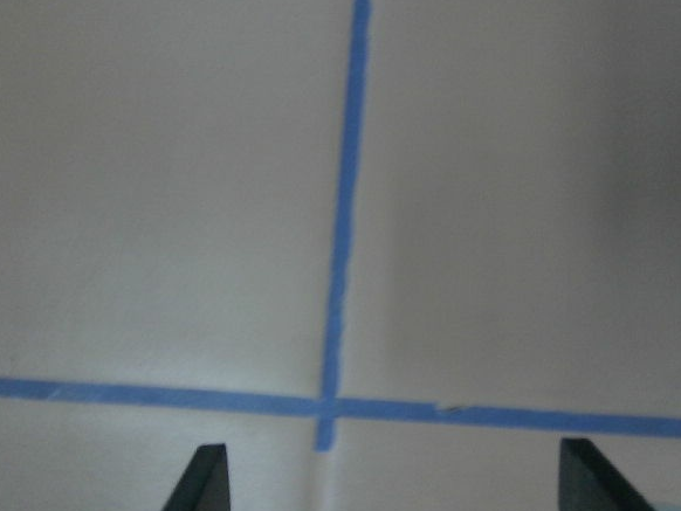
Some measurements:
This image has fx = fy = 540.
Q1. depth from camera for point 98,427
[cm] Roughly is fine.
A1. 27 centimetres

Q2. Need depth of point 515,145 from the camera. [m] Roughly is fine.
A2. 0.27 metres

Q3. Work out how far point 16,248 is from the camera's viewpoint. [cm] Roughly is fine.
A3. 28 centimetres

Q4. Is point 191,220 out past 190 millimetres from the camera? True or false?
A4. true

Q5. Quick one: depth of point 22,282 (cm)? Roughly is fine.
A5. 28 centimetres

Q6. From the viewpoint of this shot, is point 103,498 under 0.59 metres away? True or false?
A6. true

